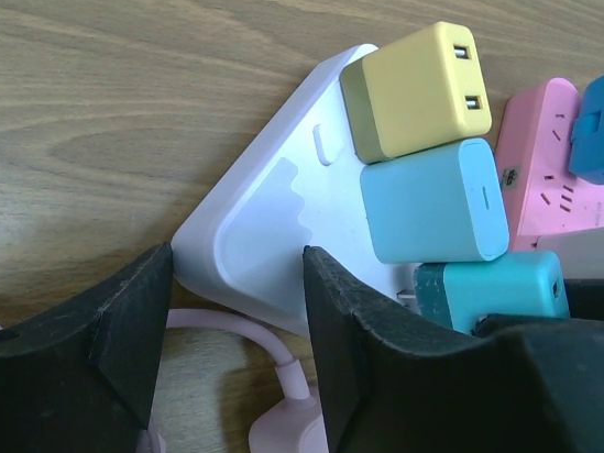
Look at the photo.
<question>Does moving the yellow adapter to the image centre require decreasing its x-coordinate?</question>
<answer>yes</answer>
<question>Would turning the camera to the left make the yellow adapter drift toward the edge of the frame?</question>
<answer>yes</answer>
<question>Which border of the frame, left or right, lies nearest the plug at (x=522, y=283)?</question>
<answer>right</answer>
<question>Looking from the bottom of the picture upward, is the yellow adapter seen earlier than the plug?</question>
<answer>no</answer>
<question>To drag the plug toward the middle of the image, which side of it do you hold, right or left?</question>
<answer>left</answer>
